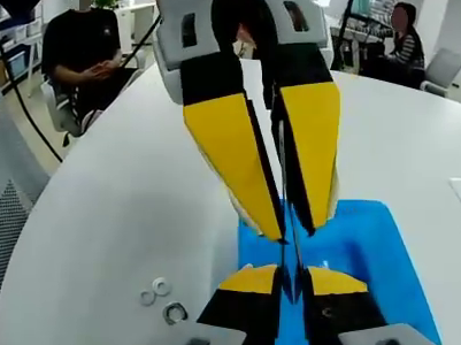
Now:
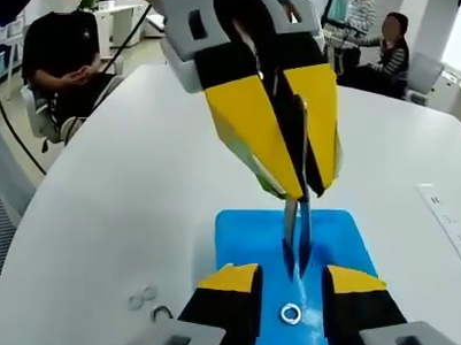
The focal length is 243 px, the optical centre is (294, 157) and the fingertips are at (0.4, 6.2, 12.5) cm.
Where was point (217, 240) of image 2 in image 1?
[240, 238]
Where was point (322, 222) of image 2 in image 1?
[356, 213]
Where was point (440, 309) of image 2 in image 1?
out of view
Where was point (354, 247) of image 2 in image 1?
[390, 240]
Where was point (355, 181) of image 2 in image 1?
[387, 172]
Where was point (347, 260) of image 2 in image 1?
[383, 254]
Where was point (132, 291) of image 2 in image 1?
[145, 286]
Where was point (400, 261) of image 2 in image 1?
[437, 257]
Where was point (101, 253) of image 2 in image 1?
[115, 246]
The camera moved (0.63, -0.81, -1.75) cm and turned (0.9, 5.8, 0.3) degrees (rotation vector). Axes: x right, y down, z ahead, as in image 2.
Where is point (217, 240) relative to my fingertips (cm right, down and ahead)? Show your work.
Match in image 1: (240, 238)
Lens distortion: small
Corrected for the turn = (240, 238) rotated by (-0.9, -5.8, -0.3) degrees = (214, 245)
Shift in y = 245 - 240 = 5 px, too small to triangulate
Depth ~ 17.0 cm
Right of the camera ~ -5.8 cm
Down from the camera ~ 6.3 cm
From the fingertips = (right, down, depth) - fingertips = (-5.8, 6.3, 17.0) - (0.4, 6.2, 12.5) = (-6.2, 0.1, 4.5) cm
Between the fingers? no
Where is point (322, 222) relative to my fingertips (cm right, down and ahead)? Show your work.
Match in image 1: (356, 213)
Lens distortion: small
Corrected for the turn = (356, 213) rotated by (-0.9, -5.8, -0.3) degrees = (331, 216)
Shift in x = 331 - 322 = 9 px, too small to triangulate
Depth ~ 21.9 cm
Right of the camera ~ 2.6 cm
Down from the camera ~ 6.0 cm
From the fingertips = (right, down, depth) - fingertips = (2.6, 6.0, 21.9) - (0.4, 6.2, 12.5) = (2.2, -0.2, 9.4) cm
Between the fingers? no
